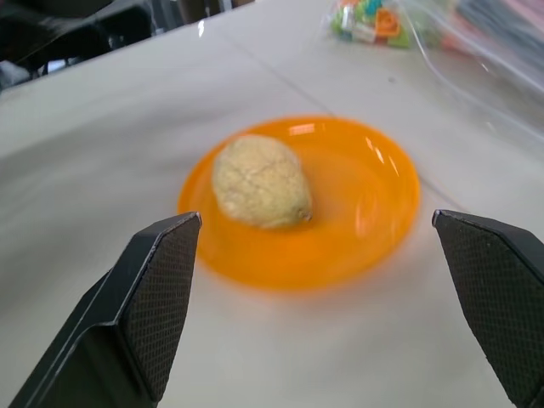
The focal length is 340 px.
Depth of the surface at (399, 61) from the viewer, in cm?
43.4 cm
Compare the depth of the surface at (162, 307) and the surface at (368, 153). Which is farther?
the surface at (368, 153)
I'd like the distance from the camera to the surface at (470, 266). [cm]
8.3 cm
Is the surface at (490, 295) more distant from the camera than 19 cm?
nope
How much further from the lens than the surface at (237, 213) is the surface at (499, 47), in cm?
4.3 cm
